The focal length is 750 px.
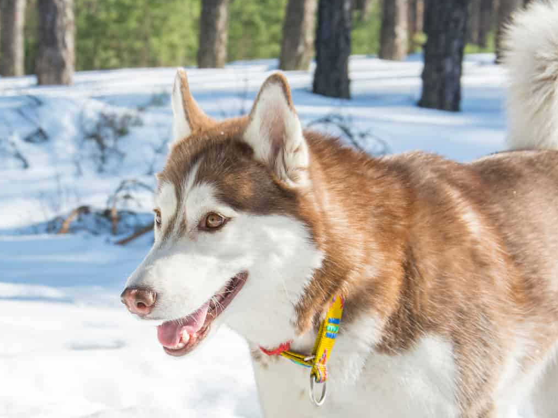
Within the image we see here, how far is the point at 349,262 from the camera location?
1.88 meters

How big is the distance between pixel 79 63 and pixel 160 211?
18913 millimetres

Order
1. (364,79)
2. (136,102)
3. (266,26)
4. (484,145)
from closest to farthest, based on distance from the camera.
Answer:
(484,145) → (136,102) → (364,79) → (266,26)

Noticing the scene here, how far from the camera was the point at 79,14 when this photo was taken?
61.7 ft

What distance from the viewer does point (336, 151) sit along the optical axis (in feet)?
6.93

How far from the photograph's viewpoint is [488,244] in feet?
7.04

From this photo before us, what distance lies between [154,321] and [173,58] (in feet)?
57.6

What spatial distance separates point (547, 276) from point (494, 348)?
1.24 feet

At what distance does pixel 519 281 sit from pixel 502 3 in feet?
56.2

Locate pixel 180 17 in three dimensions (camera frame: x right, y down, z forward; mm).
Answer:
(-2369, -4603, 18011)

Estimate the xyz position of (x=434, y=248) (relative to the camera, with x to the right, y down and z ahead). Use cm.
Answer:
(41, 11, 201)

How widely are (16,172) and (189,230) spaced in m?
5.63

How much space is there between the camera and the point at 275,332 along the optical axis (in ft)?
6.18

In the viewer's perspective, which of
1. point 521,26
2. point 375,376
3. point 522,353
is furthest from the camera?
point 521,26

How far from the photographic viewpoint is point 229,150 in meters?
1.98

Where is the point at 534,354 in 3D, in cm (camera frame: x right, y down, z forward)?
(77, 44, 227)

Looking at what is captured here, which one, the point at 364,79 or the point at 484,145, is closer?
the point at 484,145

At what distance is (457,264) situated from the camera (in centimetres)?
202

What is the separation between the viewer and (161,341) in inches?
72.6

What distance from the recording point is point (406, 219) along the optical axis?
80.1 inches

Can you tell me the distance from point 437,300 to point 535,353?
1.74 ft

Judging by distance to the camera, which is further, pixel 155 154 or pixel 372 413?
pixel 155 154

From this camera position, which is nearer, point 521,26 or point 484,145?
point 521,26
